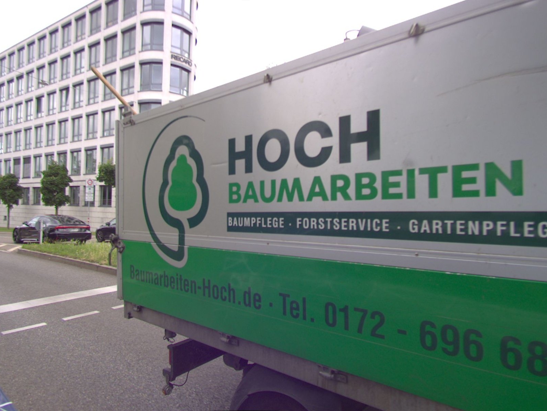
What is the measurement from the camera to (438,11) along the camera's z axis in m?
1.16

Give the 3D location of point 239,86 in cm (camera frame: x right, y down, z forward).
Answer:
(-16, -53, 158)

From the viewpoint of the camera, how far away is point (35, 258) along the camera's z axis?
1041cm

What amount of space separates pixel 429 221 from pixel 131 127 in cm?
167

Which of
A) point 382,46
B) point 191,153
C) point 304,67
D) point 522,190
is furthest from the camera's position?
point 191,153

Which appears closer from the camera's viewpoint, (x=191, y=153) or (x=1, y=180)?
(x=191, y=153)

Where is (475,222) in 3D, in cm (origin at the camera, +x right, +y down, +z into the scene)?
(63, 5, 112)

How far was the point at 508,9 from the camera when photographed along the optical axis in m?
1.08

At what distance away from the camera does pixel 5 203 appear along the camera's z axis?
118ft

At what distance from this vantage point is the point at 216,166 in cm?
189

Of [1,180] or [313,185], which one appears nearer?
[313,185]

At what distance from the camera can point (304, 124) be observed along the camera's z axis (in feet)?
4.57

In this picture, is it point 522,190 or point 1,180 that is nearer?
point 522,190

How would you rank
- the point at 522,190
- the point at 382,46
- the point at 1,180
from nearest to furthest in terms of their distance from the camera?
the point at 522,190
the point at 382,46
the point at 1,180

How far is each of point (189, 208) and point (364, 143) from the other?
1.17m

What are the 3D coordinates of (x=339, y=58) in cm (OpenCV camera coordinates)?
(24, -51, 125)

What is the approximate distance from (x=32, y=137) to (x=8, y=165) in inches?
325

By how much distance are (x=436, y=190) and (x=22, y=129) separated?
51.0m

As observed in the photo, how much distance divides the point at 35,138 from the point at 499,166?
1893 inches

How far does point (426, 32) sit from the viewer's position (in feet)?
3.91

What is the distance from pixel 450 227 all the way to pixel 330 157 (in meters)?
0.47

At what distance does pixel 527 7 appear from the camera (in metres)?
1.06

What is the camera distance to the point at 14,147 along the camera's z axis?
41.2 m
